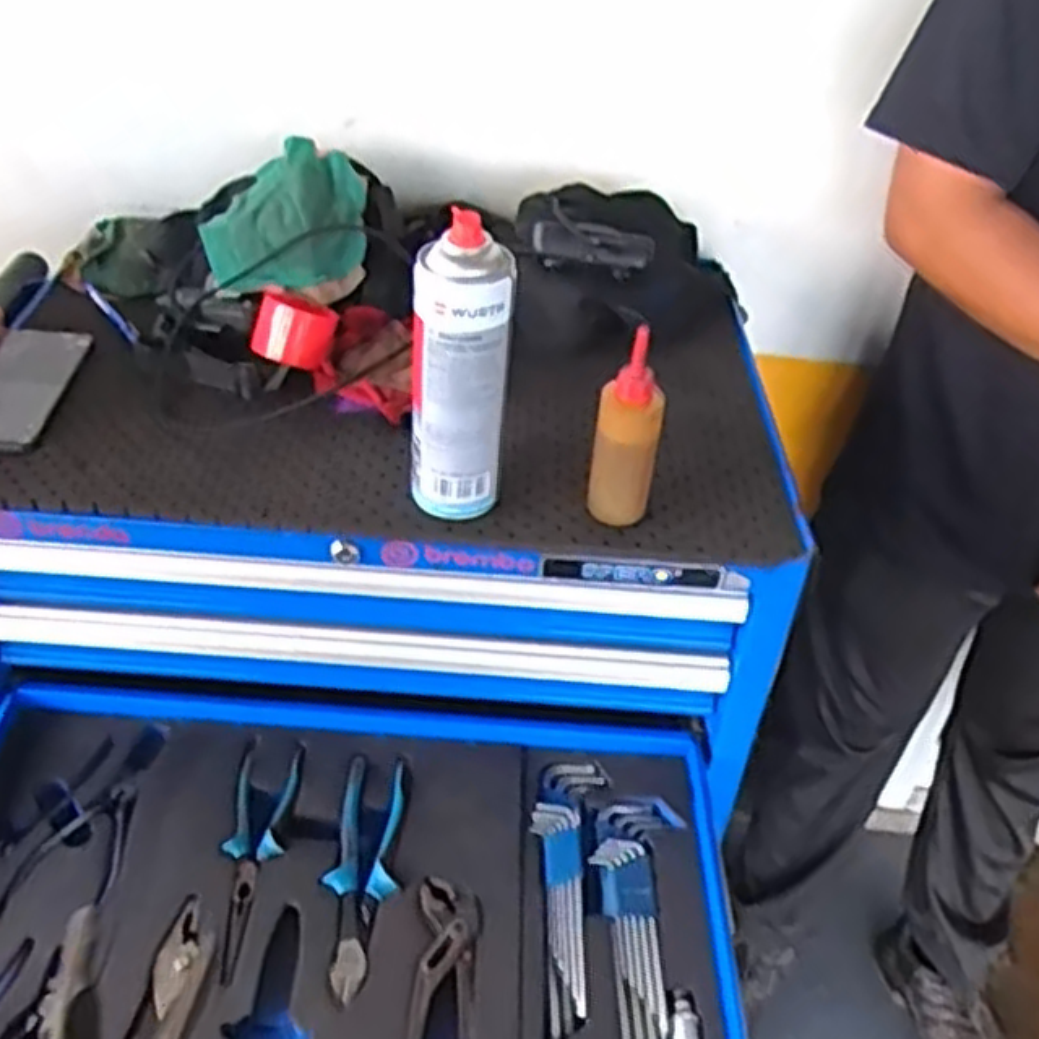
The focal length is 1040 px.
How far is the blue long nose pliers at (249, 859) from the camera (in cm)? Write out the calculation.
Opposite edges: (302, 746), (224, 985)
Physical span parallel to the image plane ≈ 19.2 cm
Apparent span = √((302 - 224)² + (985 - 746)²) = 251 px
Depth = focal length · physical span / apparent span = 1040 · 19.2 / 251 = 79.6 cm
